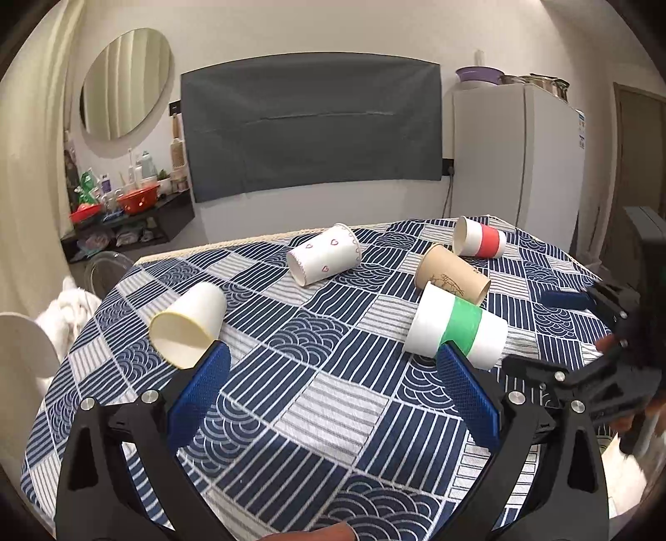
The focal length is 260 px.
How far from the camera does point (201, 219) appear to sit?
1.034 m

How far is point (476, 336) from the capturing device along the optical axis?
19.1 cm

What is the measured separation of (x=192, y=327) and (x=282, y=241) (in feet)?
1.047

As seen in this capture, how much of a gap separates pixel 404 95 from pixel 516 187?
2.028 ft

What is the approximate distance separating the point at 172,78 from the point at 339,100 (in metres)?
0.755

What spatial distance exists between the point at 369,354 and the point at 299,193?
926 millimetres

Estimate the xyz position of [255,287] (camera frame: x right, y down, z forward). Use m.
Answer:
(-0.113, 0.024, 0.366)

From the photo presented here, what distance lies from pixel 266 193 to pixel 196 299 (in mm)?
882

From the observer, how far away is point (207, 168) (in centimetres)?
93.5

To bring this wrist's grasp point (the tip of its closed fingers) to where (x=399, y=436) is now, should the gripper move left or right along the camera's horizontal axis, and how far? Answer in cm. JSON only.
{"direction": "right", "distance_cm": 5.3}

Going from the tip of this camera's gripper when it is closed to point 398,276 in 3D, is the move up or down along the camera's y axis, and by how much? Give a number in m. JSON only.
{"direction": "up", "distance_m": 0.027}

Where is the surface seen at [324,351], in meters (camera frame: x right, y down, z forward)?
(-0.008, 0.083, 0.254)

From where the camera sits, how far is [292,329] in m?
0.286

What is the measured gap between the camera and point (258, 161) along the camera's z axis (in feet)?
3.158

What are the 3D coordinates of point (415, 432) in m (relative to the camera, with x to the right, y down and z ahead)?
(0.066, 0.128, 0.167)

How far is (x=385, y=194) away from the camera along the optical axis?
1.120m

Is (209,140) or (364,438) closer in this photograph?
(364,438)

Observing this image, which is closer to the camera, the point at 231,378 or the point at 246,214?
the point at 231,378

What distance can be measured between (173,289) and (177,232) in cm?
60.2

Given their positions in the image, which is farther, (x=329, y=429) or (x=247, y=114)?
(x=247, y=114)

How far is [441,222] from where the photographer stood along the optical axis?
53.6 centimetres

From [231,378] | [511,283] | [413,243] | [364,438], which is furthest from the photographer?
[413,243]

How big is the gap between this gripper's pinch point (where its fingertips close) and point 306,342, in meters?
0.143

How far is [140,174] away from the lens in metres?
0.837

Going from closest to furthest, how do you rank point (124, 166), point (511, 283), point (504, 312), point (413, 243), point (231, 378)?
point (231, 378) < point (504, 312) < point (511, 283) < point (413, 243) < point (124, 166)

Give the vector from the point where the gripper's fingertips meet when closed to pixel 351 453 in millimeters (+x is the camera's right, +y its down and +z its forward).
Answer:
(14, 102, 26)

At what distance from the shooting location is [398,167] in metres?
1.067
